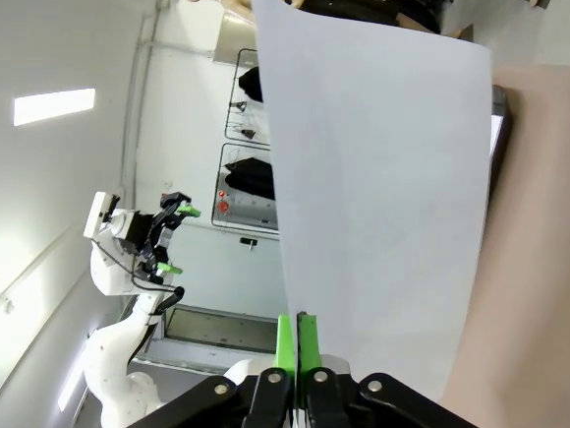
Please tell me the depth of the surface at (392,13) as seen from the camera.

about 1.701 m

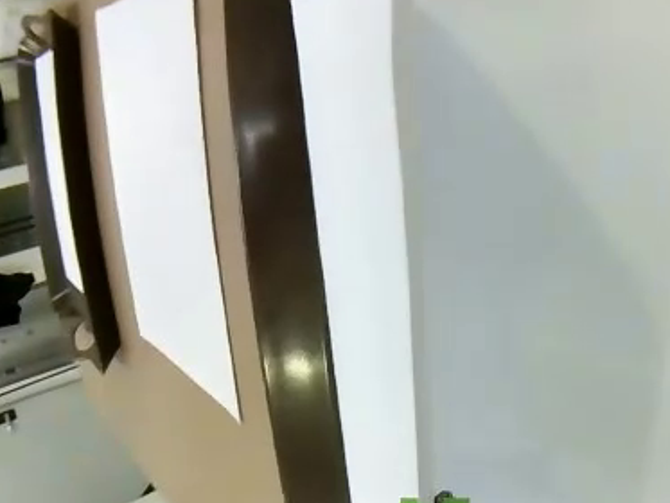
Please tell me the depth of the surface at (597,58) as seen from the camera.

about 0.147 m

